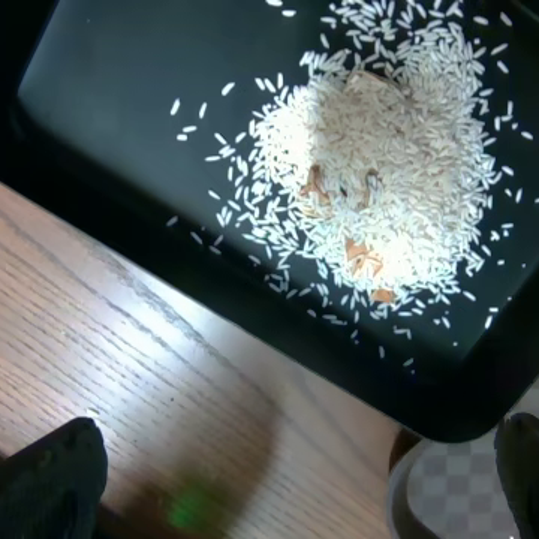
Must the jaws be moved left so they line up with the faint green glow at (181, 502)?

yes

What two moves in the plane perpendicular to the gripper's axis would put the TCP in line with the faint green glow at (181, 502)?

left 6.4 cm; down 16.5 cm

